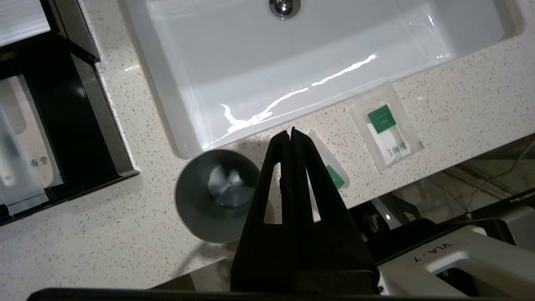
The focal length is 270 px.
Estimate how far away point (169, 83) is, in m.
0.427
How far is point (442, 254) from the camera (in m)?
0.387
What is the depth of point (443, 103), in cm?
35.9
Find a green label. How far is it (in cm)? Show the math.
Location: (381, 118)
Edges: (376, 109), (387, 129)
Span in the image = sqrt((387 - 376)**2 + (129 - 109)**2) = 23 px
Physical span ~ 2.8 cm
Depth = focal length * physical span / span in the image = 270 * 2.8 / 23 = 32.9 cm
